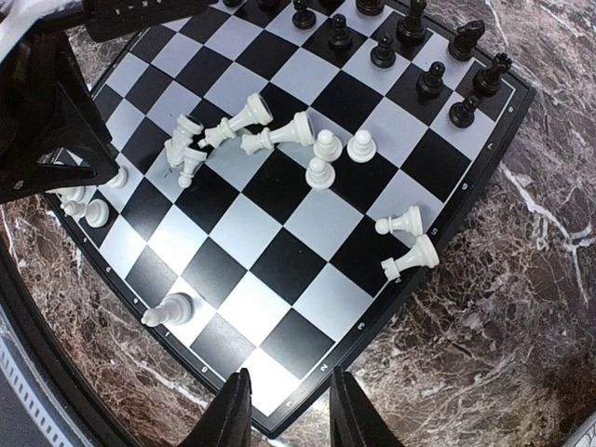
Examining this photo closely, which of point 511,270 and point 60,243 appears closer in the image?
point 511,270

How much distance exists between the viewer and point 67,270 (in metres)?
0.223

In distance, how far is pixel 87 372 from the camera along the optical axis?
21.3 cm

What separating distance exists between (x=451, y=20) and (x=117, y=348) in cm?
35.4

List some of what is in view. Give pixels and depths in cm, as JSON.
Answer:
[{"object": "white chessmen", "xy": [291, 131], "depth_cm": 16.4}, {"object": "black chessmen", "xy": [424, 79], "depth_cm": 16.0}]

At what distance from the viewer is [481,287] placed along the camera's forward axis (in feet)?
0.551

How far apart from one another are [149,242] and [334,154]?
0.126 meters

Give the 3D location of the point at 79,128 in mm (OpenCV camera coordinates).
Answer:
(-90, -41, 113)

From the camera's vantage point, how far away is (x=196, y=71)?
0.195 metres

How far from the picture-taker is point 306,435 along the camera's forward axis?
0.586 feet

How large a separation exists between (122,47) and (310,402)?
29.7cm

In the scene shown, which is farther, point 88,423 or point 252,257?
point 88,423

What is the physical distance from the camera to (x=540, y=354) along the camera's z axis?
0.155 meters

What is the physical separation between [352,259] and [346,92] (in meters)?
0.096

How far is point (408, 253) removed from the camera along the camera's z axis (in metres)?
0.155

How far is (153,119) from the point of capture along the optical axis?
0.198m

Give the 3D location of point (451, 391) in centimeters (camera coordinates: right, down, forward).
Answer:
(10.2, 10.6, 16.5)
